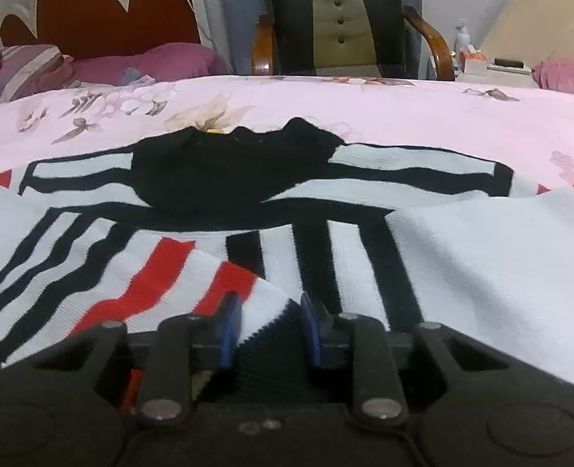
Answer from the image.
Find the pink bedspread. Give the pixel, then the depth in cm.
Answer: (x=534, y=134), 23.4 cm
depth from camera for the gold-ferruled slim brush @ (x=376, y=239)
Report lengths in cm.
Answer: not in view
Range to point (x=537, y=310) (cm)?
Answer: 13.5
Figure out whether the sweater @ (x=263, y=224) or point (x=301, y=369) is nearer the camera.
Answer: point (x=301, y=369)
